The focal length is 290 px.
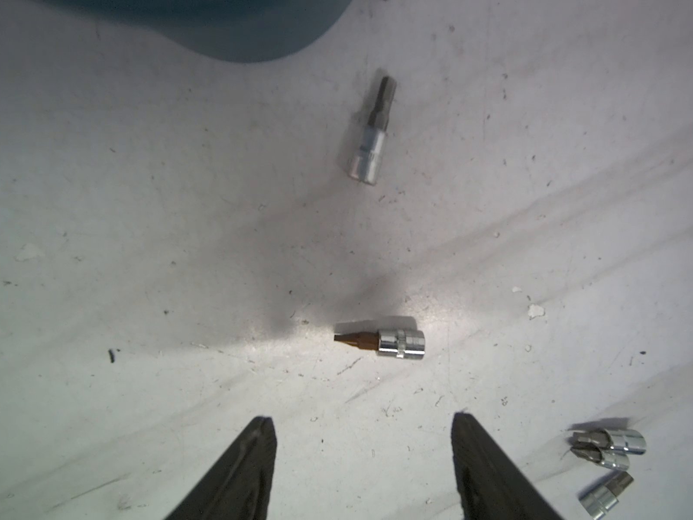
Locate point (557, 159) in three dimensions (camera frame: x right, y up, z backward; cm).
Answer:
(8.2, 3.7, -11.3)

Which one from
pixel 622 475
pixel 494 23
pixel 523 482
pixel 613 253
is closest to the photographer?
pixel 523 482

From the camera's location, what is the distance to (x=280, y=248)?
111 millimetres

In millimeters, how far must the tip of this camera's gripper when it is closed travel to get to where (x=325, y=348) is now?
36

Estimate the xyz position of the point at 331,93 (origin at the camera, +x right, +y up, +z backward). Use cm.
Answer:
(-0.5, 5.2, -9.7)

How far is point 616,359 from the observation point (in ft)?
0.485

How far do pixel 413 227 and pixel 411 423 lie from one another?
0.306 ft

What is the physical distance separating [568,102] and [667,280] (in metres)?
0.100

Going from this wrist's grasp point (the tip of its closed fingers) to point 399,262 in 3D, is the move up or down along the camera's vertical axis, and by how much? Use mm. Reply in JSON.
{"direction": "up", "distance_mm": 49}

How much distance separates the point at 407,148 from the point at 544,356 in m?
0.117

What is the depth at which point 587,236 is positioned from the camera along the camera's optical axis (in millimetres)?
125

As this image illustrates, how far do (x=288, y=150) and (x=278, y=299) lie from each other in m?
0.054

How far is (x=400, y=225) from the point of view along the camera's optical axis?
0.374 ft

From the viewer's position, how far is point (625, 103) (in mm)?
109

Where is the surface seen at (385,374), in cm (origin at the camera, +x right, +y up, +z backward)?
(1.8, -4.9, -13.4)

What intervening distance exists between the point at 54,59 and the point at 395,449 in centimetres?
19.4

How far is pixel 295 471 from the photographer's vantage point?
14.5 centimetres

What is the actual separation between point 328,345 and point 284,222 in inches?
2.08

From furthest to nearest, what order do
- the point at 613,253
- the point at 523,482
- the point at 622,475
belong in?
1. the point at 622,475
2. the point at 613,253
3. the point at 523,482

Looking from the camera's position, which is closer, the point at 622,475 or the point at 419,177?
the point at 419,177

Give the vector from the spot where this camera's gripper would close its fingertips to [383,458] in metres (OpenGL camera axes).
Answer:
(0.018, -0.045, -0.055)

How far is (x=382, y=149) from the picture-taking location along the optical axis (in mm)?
100

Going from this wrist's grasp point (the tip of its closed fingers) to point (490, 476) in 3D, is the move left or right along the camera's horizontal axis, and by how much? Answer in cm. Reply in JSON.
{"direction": "right", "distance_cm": 3.2}

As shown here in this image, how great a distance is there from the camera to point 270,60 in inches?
3.60

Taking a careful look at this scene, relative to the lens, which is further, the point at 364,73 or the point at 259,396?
the point at 259,396

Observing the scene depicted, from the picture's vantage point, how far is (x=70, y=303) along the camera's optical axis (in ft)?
0.356

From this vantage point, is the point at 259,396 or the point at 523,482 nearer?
the point at 523,482
